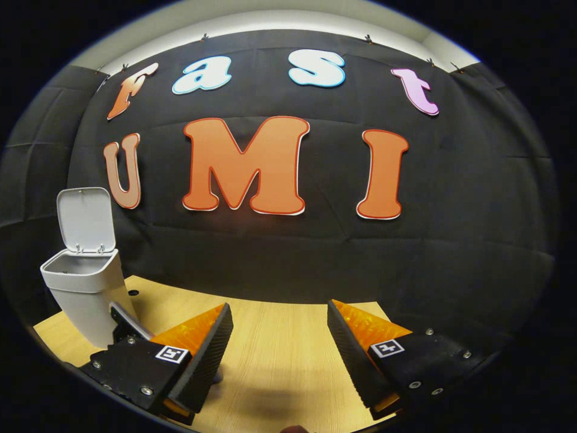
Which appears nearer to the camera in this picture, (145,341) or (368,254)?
(145,341)

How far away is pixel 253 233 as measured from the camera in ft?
1.795

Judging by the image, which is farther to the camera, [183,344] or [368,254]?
[368,254]

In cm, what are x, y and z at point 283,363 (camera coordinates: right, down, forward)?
(0.0, 41.2, 34.0)

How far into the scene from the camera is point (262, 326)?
0.492 m

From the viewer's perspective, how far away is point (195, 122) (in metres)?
0.464

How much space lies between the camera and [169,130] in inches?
18.72

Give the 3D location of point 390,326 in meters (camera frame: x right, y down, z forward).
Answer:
(0.067, 0.077, 0.089)

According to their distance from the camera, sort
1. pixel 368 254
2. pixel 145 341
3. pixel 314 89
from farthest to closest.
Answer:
pixel 368 254, pixel 314 89, pixel 145 341

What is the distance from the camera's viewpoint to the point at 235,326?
47.6 centimetres

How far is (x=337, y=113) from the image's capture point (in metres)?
0.465

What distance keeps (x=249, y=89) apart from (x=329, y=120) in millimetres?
265

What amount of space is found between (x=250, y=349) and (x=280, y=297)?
25.8 cm

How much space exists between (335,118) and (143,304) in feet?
3.053

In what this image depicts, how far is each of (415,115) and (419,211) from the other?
0.374 metres

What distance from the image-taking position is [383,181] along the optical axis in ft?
1.653

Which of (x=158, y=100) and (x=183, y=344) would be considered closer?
(x=183, y=344)

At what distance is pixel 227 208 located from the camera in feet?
1.725

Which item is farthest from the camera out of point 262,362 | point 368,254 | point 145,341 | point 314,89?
point 368,254

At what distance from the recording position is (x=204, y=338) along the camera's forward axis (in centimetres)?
8.4

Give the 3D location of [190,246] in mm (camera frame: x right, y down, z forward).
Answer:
(-324, 113, 566)

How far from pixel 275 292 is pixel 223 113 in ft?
2.228

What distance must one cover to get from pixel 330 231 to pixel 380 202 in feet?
0.594
